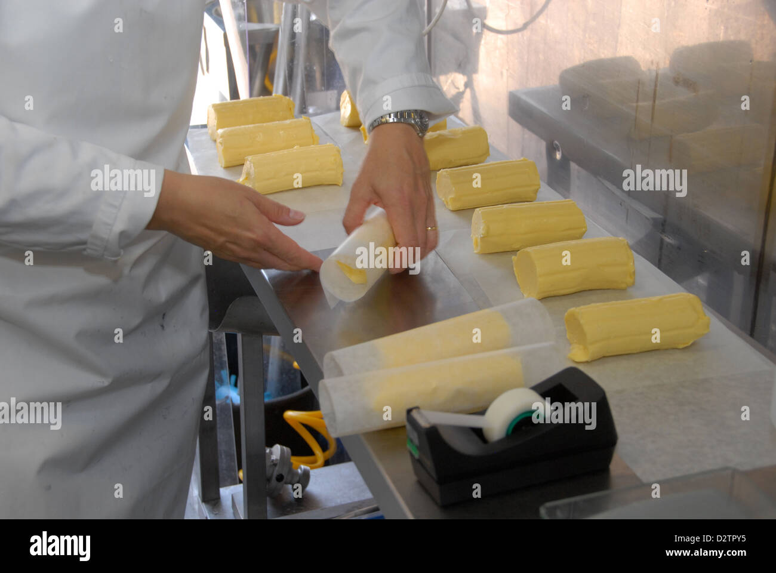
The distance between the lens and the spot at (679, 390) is 104.1 centimetres.
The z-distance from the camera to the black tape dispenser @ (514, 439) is 90.8 centimetres.
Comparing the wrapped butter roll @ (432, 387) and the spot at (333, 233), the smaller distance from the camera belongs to the wrapped butter roll @ (432, 387).
